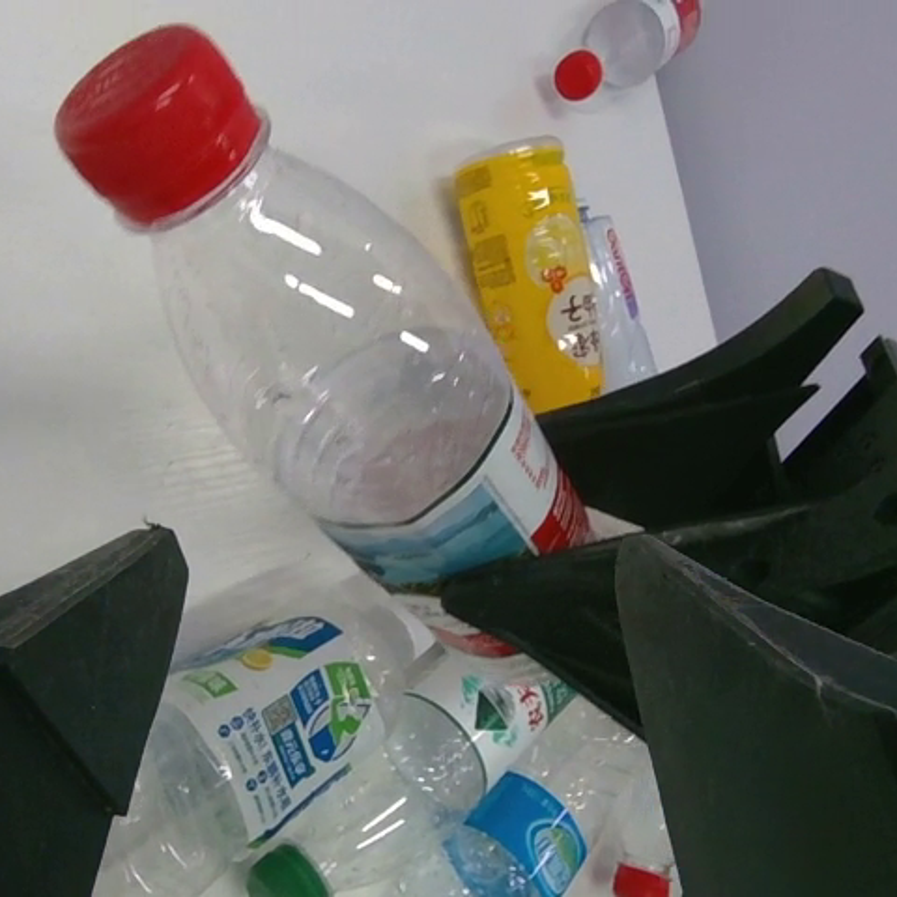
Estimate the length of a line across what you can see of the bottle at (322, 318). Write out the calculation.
Real span ~ 5.6 cm
Endpoints: (217, 418), (409, 238)
Apparent span = sqrt((409 - 217)**2 + (418 - 238)**2) = 263 px
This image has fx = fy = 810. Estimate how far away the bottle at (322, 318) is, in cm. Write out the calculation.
Depth = focal length * real span / apparent span = 810 * 5.6 / 263 = 17.2 cm
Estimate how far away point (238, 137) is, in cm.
14.0
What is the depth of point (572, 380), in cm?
48.0
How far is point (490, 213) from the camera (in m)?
0.464
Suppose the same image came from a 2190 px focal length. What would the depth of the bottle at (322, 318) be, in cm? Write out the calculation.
Depth = focal length * real span / apparent span = 2190 * 5.6 / 263 = 46.6 cm
